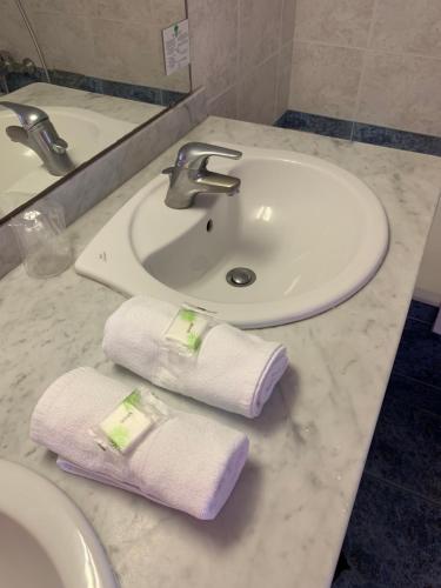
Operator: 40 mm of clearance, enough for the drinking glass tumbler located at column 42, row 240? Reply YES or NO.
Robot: NO
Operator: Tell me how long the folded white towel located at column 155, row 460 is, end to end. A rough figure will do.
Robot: 214 mm
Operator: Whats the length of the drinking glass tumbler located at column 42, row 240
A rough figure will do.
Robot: 100 mm
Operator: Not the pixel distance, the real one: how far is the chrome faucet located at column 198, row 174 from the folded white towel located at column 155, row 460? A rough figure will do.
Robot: 484 mm
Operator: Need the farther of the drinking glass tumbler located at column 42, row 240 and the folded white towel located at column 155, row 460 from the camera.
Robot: the drinking glass tumbler
